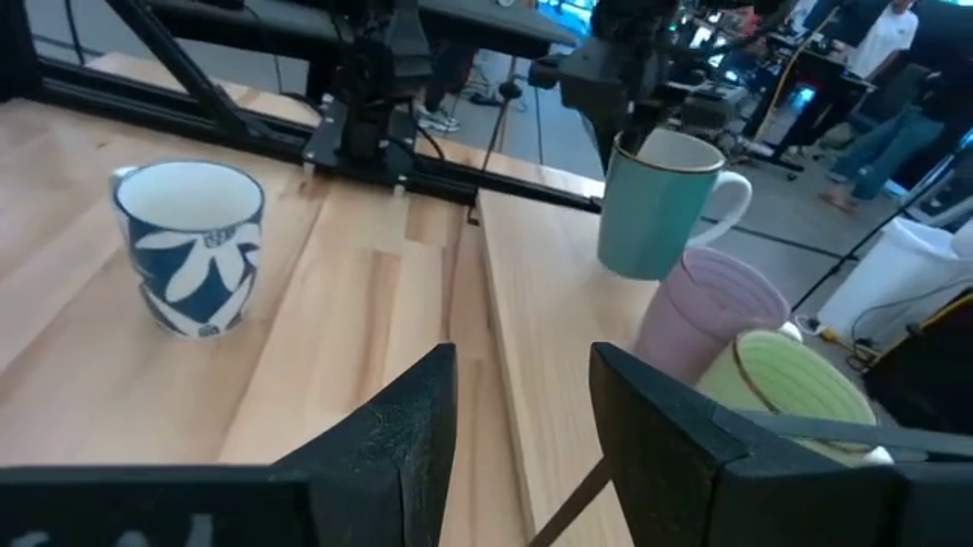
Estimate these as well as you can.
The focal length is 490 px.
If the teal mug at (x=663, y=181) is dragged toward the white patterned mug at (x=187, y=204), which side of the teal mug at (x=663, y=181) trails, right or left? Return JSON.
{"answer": "right"}

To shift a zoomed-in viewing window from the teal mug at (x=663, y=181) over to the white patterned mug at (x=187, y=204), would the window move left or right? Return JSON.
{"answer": "left"}

